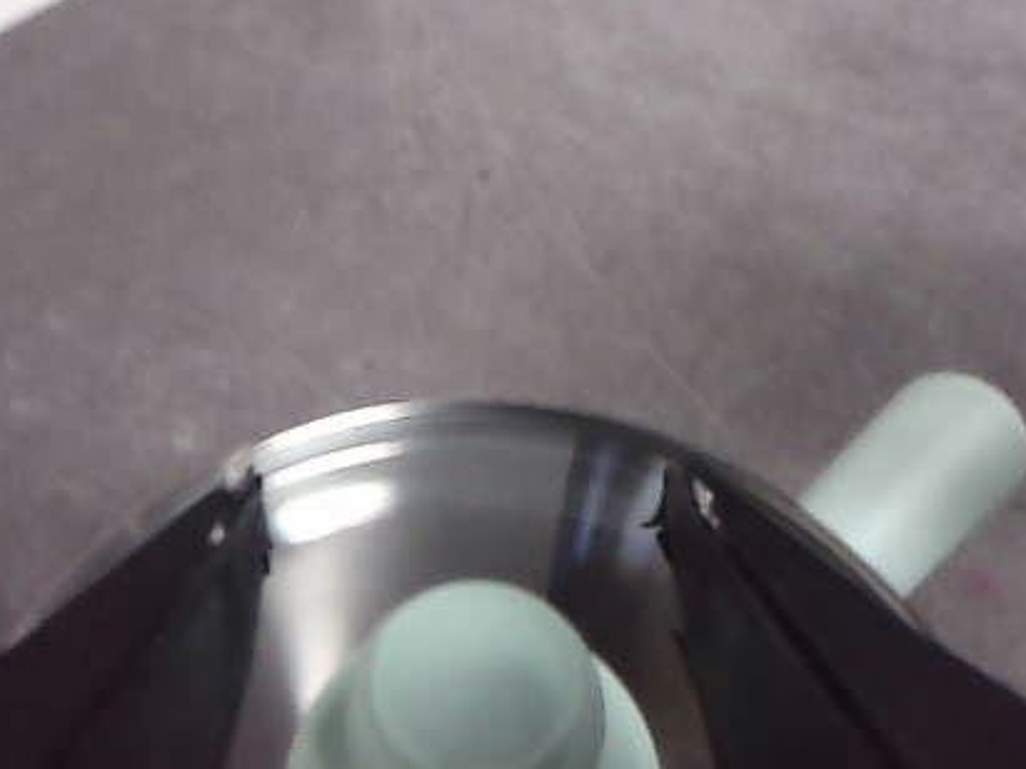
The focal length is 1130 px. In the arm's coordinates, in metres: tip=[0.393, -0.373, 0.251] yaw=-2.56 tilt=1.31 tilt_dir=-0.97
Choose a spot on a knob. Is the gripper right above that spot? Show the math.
Knob: pixel (475, 717)
Where the gripper would land: (491, 659)
Error right in the picture ≈ -0.002 m
Error up in the picture ≈ -0.007 m
Picture right, in the arm's axes = (cos(yaw), sin(yaw)) = (cos(-2.56), sin(-2.56)) = (-0.836, -0.549)
Picture up, in the arm's axes = (-sin(yaw), cos(yaw)) = (0.549, -0.836)
Move = error right × picture right + error up × picture up = -0.002 × (-0.836, -0.549) + (-0.007) × (0.549, -0.836) = (-0.002, 0.007) m
New position = tip + move = (0.393, -0.373) + (-0.002, 0.007) = (0.391, -0.366) m
Distance to move = √((-0.002)² + 0.007²) = 0.007 m
Lined up (within 0.02 m)? 0.007 < 0.02, so yes
